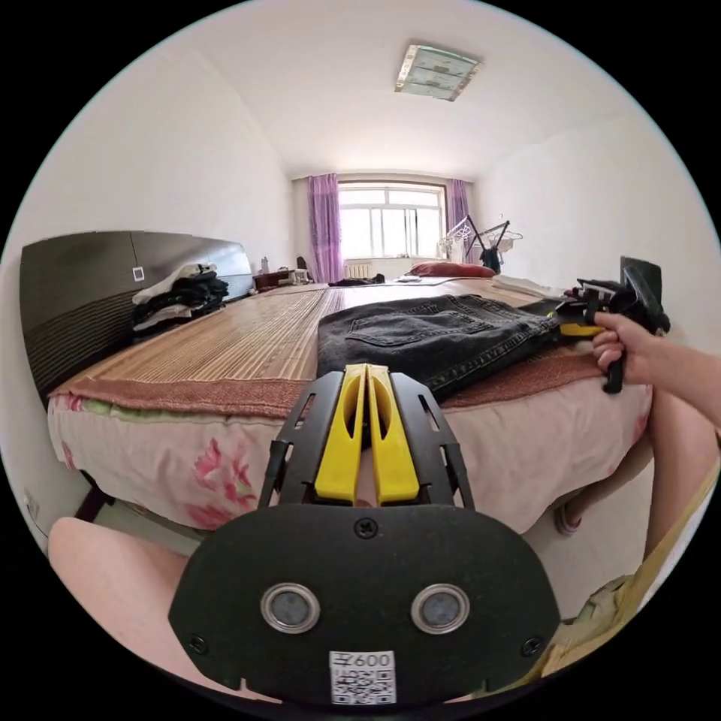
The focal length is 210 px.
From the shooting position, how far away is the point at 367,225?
19.023ft

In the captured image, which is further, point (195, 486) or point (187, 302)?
point (187, 302)

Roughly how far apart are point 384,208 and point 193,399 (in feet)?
24.22

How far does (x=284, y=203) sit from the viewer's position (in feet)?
14.63

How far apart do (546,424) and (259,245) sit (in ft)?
15.96

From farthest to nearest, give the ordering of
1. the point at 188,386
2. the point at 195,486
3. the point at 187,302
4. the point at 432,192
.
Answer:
the point at 432,192 → the point at 187,302 → the point at 188,386 → the point at 195,486

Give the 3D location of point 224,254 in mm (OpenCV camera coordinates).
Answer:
(-2061, -1667, 2466)

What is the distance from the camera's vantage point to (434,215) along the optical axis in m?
5.67

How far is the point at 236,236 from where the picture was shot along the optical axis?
2.80 m

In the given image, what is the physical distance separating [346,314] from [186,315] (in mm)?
1193

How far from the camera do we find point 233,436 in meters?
0.26

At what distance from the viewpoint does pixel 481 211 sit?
4.80m

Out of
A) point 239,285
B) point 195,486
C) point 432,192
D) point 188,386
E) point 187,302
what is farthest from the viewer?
point 432,192

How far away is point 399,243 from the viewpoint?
609.9 cm

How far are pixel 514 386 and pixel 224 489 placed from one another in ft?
1.59

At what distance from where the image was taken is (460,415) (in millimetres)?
281

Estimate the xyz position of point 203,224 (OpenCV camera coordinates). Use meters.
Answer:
(-2.175, -1.935, 1.952)

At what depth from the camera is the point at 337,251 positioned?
18.913 ft

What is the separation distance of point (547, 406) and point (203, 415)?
22.34 inches

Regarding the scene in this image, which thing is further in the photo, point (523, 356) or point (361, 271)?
point (361, 271)

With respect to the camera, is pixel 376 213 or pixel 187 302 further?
pixel 376 213

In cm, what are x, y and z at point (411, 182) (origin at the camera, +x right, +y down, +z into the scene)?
(144.9, -576.0, 501.7)

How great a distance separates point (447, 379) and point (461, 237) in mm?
5845
